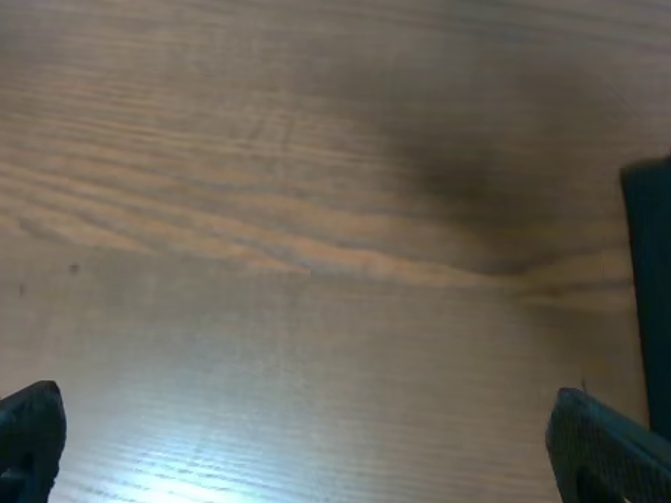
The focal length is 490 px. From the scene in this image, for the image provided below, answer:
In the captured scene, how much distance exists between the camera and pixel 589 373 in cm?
31.9

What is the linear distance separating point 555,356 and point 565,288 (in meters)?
0.04

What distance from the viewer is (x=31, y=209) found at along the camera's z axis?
1.100 feet

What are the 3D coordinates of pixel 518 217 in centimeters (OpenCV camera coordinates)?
(12.3, -2.3, 33.7)

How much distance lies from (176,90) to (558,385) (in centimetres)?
32.9

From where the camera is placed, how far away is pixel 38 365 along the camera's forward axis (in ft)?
1.03

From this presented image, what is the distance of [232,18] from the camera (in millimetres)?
363

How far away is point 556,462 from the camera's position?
98 millimetres

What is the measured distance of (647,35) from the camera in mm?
363

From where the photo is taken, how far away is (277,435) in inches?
12.19

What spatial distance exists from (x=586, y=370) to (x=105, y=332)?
313mm

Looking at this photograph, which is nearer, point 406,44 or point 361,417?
point 361,417

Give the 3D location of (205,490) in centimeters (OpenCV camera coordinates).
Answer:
(-8.1, 14.9, 30.3)

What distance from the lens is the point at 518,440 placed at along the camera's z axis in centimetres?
31.1

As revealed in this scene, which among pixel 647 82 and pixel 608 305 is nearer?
pixel 608 305

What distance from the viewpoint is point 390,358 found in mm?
319

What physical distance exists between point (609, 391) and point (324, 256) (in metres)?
0.20

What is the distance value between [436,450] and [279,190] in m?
0.20

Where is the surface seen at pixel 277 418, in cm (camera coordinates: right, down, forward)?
(-3.7, 10.6, 31.1)

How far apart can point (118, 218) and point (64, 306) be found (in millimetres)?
70
